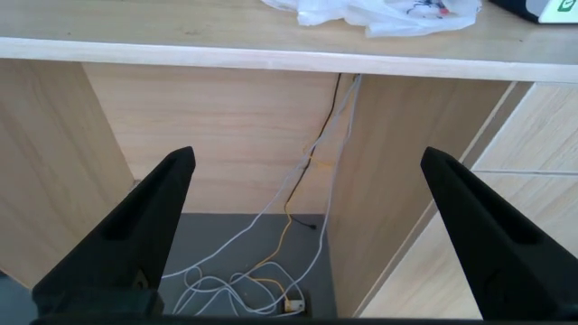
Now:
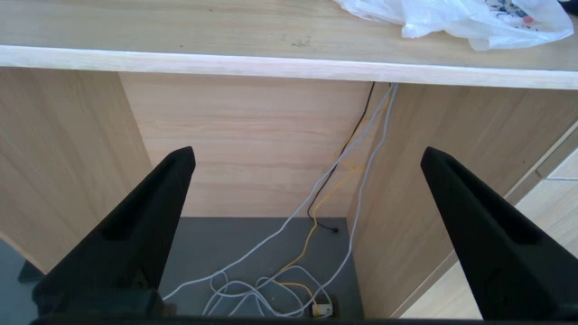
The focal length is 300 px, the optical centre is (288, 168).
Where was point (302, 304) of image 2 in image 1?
[274, 300]
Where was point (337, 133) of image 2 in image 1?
[307, 128]
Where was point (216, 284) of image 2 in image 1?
[190, 280]
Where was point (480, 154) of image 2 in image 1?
[422, 147]
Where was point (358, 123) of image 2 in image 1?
[326, 118]
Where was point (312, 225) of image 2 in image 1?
[287, 221]
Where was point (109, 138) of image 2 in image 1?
[73, 132]
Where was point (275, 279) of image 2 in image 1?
[249, 275]
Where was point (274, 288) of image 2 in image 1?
[247, 284]
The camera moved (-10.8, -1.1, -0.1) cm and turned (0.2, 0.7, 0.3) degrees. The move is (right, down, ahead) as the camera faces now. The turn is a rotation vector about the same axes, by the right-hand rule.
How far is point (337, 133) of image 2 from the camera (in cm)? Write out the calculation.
Match in image 1: (307, 128)
Lens distortion: small
Without the rotation = (307, 128) rotated by (-0.2, -0.7, -0.3) degrees = (303, 129)
Shift in x = 303 − 337 = -34 px
Pixels from centre = 303 − 288 = 15 px
Depth = (focal length × move right − pixels from centre × move ahead) / shift = (300 × (-10.8) − 15 × (-0.1)) / (-34) = (-3240 − (-1.5)) / (-34) = -3238.5 / (-34) = 95.2 cm
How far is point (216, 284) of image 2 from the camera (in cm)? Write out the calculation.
Match in image 1: (190, 280)
Lens distortion: small
Without the rotation = (190, 280) rotated by (-0.2, -0.7, -0.3) degrees = (186, 282)
Shift in x = 186 − 216 = -30 px
Pixels from centre = 186 − 288 = -102 px
Depth = (focal length × move right − pixels from centre × move ahead) / shift = (300 × (-10.8) − (-102) × (-0.1)) / (-30) = (-3240 − 10.2) / (-30) = -3250.2 / (-30) = 108.3 cm
